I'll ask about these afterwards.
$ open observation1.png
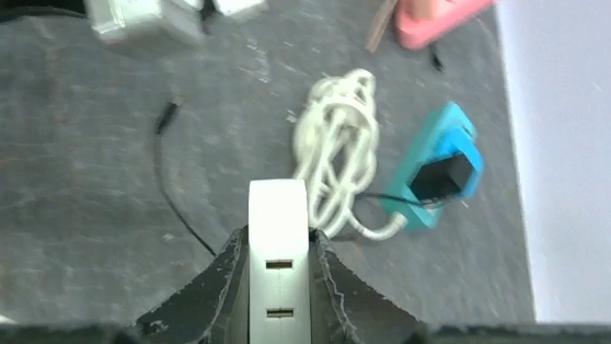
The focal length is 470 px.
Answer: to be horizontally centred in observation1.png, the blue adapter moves left.
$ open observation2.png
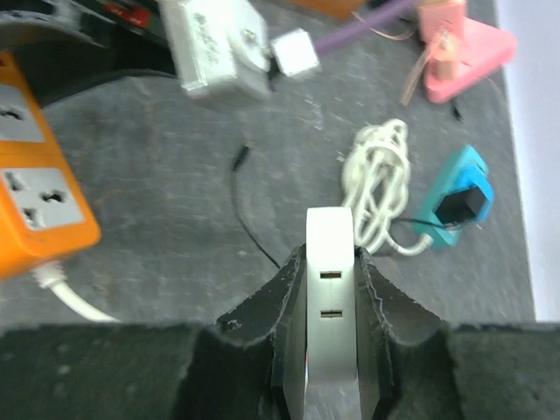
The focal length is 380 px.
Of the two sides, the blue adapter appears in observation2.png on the right.
